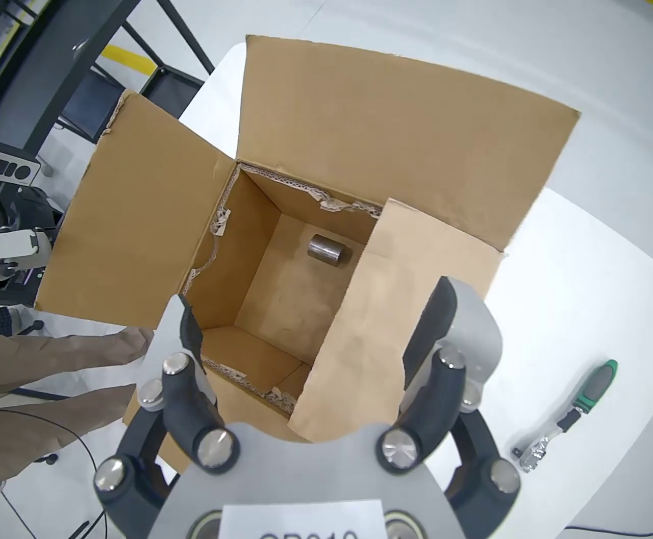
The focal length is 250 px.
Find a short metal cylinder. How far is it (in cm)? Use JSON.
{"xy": [329, 252], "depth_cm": 38.2}
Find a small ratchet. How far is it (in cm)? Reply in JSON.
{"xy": [566, 419], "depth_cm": 30.2}
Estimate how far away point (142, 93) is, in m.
0.823
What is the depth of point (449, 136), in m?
0.199
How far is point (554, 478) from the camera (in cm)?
31.1
